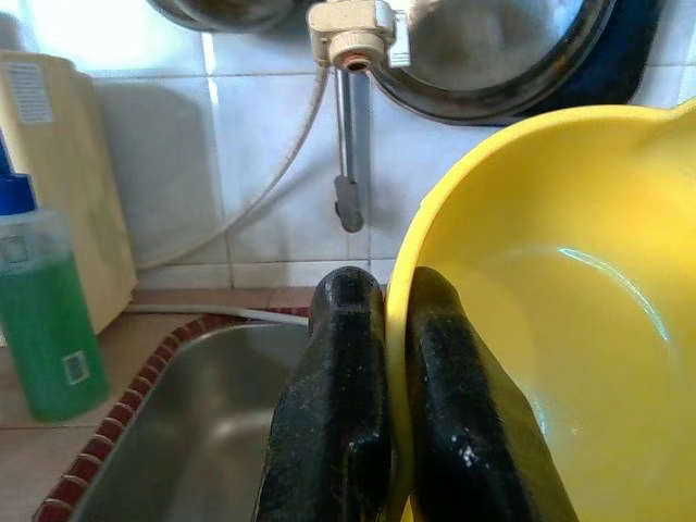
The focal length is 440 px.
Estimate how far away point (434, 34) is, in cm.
44.4
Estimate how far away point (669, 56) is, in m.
0.521
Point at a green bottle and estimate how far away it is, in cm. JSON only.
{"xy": [44, 327], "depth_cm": 33.6}
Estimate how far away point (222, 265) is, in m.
0.600
